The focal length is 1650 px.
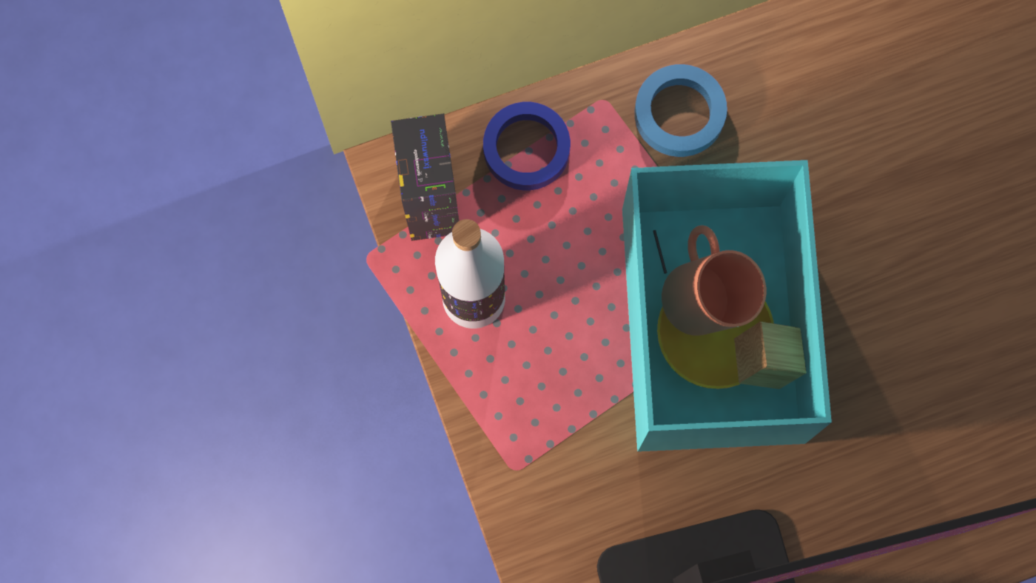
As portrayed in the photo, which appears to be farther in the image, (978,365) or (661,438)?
(978,365)

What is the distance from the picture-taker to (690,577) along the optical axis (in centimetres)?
174.0

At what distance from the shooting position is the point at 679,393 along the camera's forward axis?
197.5 centimetres

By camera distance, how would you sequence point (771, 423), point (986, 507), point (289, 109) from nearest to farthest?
point (771, 423) < point (986, 507) < point (289, 109)

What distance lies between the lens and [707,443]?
75.59 inches

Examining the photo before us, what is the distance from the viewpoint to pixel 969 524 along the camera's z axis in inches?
57.65

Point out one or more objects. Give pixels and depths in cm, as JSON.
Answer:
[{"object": "bottle", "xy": [471, 275], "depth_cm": 178.8}, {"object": "cube", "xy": [769, 355], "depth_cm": 186.2}]

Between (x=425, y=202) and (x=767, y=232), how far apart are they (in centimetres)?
43.9

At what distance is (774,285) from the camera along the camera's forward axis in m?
2.005

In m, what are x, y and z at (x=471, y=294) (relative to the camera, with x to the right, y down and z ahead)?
(-0.051, 0.003, 1.817)

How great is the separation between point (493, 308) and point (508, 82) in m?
1.043

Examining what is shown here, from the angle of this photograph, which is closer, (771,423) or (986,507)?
(771,423)

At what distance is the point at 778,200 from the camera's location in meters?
2.001

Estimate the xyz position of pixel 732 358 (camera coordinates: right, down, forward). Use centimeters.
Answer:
(25.7, 8.0, 198.0)

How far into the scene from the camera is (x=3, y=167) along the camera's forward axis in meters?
2.923

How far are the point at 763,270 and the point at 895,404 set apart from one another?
0.737 ft

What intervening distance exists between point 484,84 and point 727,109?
87.9cm

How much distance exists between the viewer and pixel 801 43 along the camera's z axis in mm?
2081
